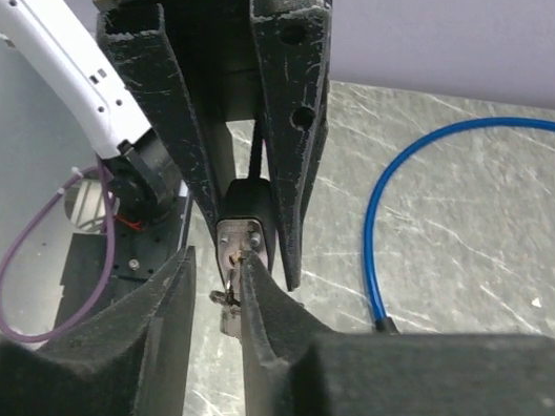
| the point at x=337, y=311 camera range | 0.539 metres |
| farther from lens, the point at x=379, y=111 or the point at x=241, y=398 | the point at x=379, y=111 |
| camera-to-point at x=28, y=32 distance | 0.362 metres |
| the point at x=200, y=134 distance to camera | 0.159 metres |
| the point at x=28, y=32 / the point at x=337, y=311 distance | 0.425 metres |
| depth of the point at x=402, y=148 | 0.673 metres |
| estimated depth of the point at x=484, y=230 | 0.626 metres |
| Euclidean distance the point at x=379, y=111 to the point at x=241, y=398 | 0.452 metres |
